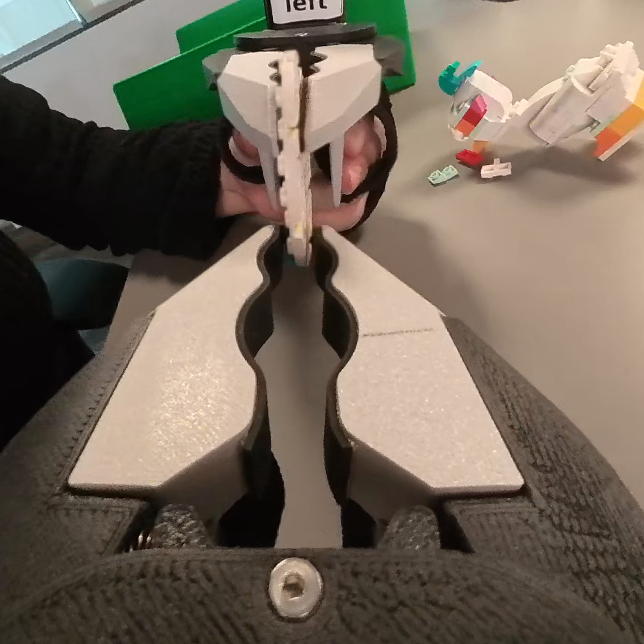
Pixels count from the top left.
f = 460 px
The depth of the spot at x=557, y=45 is 35.5 centimeters.
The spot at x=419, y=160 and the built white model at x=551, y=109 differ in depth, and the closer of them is the built white model at x=551, y=109.
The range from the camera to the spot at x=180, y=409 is 7.7 centimeters.
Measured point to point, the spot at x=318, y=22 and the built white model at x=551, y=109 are 13.3 centimeters apart.
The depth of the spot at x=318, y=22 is 22.9 centimeters.
